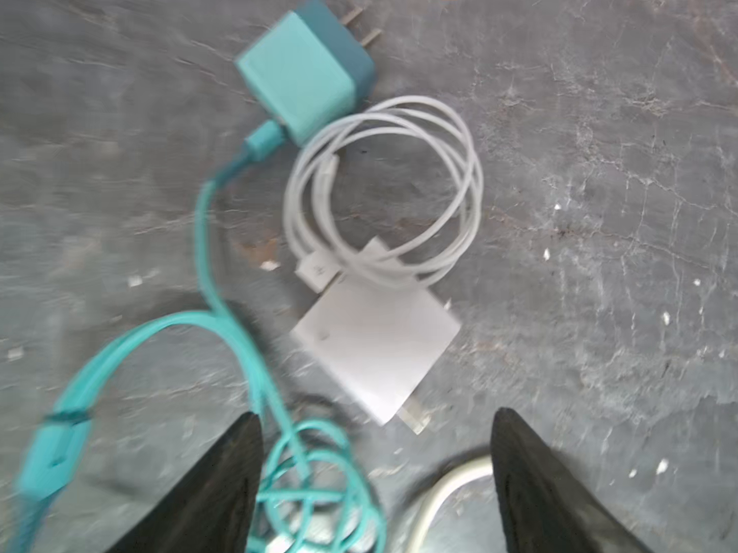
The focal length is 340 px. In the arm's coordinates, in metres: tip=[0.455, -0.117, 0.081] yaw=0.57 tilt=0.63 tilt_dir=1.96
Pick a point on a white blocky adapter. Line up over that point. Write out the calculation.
White blocky adapter: pixel (376, 346)
Going straight down, the gripper lands at: (365, 395)
Offset right in the picture ≈ 0.005 m
Offset up in the picture ≈ 0.017 m
Picture right, in the arm's axes = (cos(yaw), sin(yaw)) = (cos(0.57), sin(0.57)) = (0.842, 0.540)
Picture up, in the arm's axes = (-sin(yaw), cos(yaw)) = (-0.540, 0.842)
Move = offset right × picture right + offset up × picture up = 0.005 × (0.842, 0.540) + 0.017 × (-0.540, 0.842) = (-0.005, 0.017) m
New position = tip + move = (0.455, -0.117) + (-0.005, 0.017) = (0.450, -0.100) m
Distance to move = √((-0.005)² + 0.017²) = 0.018 m
Lined up already (within 0.02 m)? 0.018 < 0.02, so yes
